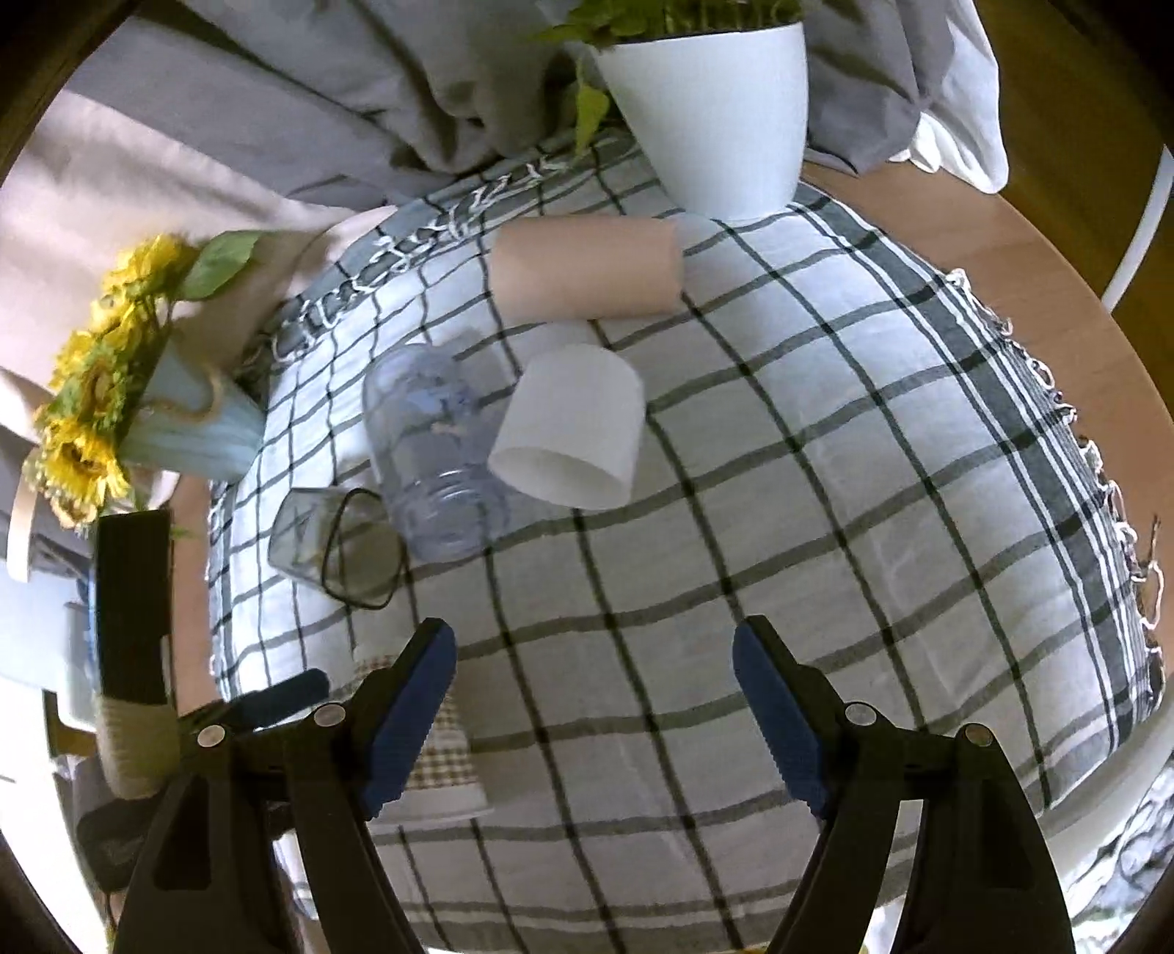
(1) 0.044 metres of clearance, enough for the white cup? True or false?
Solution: false
